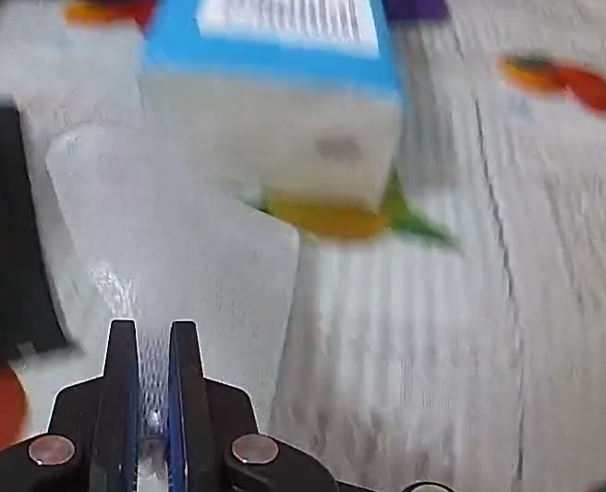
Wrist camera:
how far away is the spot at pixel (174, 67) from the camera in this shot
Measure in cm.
About 17.2cm.
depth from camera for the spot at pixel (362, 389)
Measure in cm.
Roughly 17.2cm.
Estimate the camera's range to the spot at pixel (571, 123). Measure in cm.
The camera is 27.7cm from the spot at pixel (571, 123).
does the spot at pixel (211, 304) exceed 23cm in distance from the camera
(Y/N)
N
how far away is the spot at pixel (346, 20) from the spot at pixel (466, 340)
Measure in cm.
Somewhere around 12.1cm.
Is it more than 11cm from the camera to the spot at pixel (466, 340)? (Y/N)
Y
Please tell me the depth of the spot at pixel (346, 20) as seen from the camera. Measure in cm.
The camera is 20.0cm from the spot at pixel (346, 20).
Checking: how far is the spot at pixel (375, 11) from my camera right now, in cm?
Somewhere near 20.8cm.
